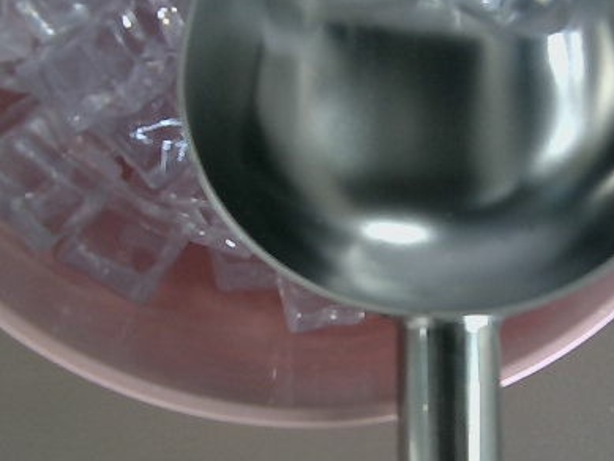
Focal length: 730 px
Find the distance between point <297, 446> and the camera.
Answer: About 23.7 cm.
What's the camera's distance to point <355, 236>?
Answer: About 11.2 cm.
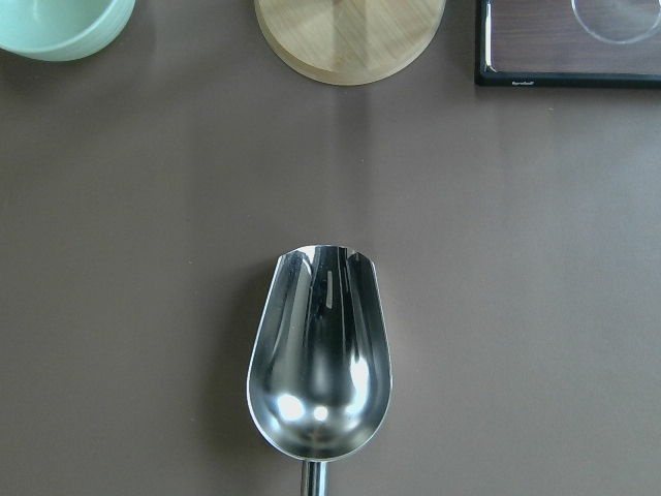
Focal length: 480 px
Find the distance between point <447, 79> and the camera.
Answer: About 37.1 cm.
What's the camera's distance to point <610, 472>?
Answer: About 34.0 cm.
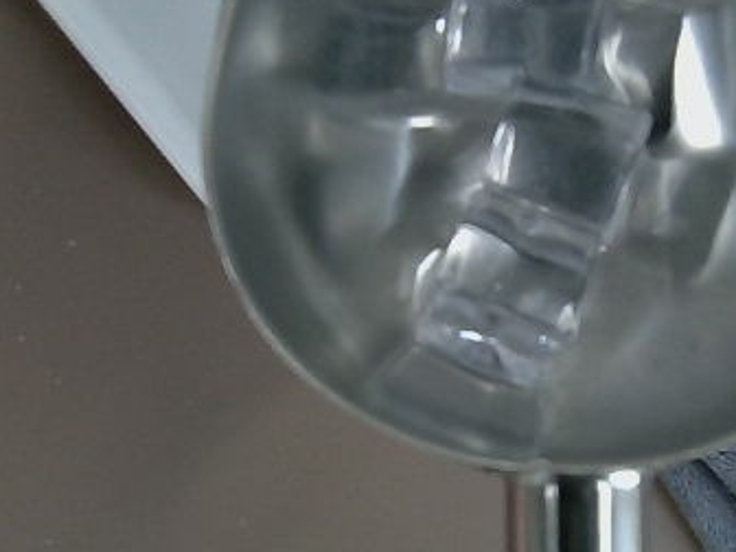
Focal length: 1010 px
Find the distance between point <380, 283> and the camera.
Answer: About 14.8 cm.
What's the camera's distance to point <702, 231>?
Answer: About 14.9 cm.
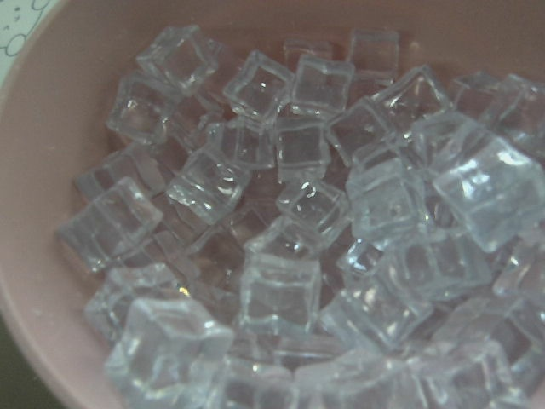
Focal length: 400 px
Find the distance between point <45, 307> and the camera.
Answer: About 10.9 cm.
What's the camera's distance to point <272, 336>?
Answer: About 12.0 cm.
